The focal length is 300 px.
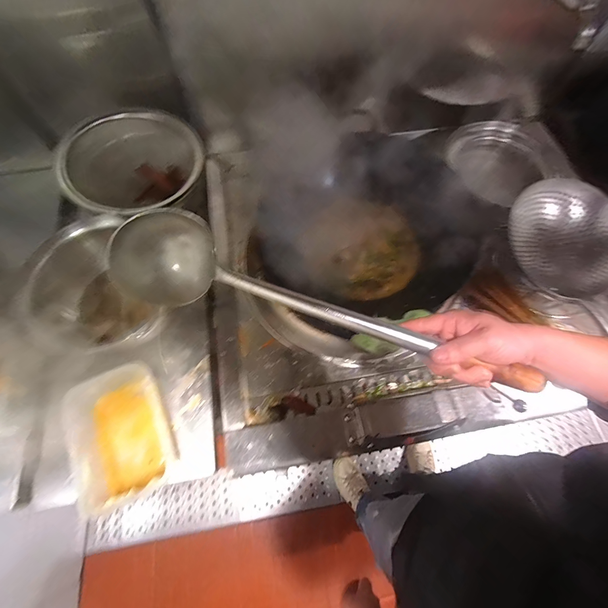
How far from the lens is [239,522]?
3.859 feet

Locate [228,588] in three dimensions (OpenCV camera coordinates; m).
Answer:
(-0.275, 1.041, 1.115)

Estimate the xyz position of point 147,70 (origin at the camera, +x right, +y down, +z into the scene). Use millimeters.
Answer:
(-353, -528, 689)

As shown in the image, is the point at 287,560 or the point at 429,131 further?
the point at 287,560

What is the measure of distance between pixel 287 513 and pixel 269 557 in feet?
0.514

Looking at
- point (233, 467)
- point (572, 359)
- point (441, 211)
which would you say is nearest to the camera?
point (572, 359)

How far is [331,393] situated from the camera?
2.107ft

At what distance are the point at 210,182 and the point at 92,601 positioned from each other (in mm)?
1501

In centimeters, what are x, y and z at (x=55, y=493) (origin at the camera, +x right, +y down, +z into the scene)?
(-46.2, 35.1, 56.6)

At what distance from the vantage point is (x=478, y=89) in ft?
3.408

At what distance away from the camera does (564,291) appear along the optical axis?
0.708m

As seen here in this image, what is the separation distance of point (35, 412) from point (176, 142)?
2.034ft

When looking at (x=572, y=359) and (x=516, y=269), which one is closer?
(x=572, y=359)

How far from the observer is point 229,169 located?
895mm

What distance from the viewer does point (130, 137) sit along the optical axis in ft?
2.130

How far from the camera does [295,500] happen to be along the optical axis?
121.9 centimetres

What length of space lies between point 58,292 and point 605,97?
4.619ft

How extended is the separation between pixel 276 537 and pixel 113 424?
0.938 m

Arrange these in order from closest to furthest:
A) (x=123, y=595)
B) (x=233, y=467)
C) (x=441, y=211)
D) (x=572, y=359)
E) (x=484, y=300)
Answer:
(x=572, y=359), (x=233, y=467), (x=441, y=211), (x=484, y=300), (x=123, y=595)

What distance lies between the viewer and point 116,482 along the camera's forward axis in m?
0.509

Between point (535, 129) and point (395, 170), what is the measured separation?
23.46 inches

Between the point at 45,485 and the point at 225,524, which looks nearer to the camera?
the point at 45,485

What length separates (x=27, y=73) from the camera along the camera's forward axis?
74.9 centimetres
